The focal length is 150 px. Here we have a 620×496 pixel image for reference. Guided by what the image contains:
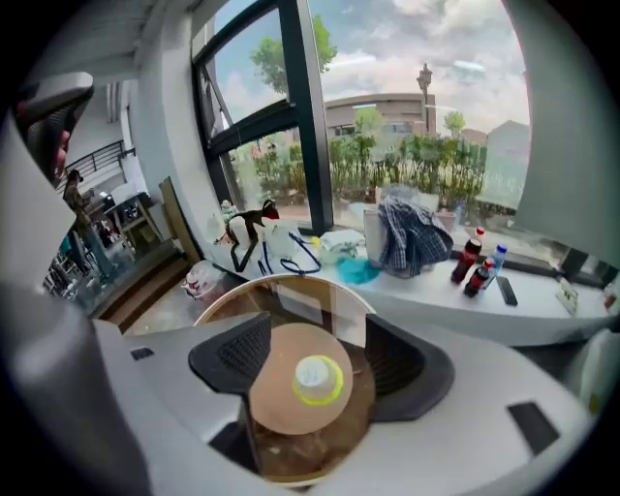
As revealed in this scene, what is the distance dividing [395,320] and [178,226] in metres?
2.00

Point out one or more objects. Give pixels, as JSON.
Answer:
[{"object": "small yellow-rimmed white cup", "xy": [318, 380]}]

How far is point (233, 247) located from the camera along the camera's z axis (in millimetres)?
877

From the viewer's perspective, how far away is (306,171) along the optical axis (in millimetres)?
630

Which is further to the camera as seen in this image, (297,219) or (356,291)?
(297,219)

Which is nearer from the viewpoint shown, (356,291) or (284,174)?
(356,291)

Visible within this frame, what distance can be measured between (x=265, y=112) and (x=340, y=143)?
16.21 inches

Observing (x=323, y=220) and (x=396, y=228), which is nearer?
(x=396, y=228)

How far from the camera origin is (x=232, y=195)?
45.48 inches

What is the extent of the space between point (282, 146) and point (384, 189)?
1.991 ft

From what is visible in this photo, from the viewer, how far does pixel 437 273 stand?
1.670 feet

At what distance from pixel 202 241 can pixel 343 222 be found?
1157 millimetres

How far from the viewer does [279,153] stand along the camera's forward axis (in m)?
0.78

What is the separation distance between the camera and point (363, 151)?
56.5 cm

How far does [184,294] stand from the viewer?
1.04 metres

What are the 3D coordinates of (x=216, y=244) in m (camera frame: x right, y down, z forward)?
(-0.714, 0.009, 0.944)

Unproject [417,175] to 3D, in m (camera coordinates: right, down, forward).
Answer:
(0.442, -0.292, 0.523)

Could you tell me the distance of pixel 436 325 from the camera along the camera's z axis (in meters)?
0.44
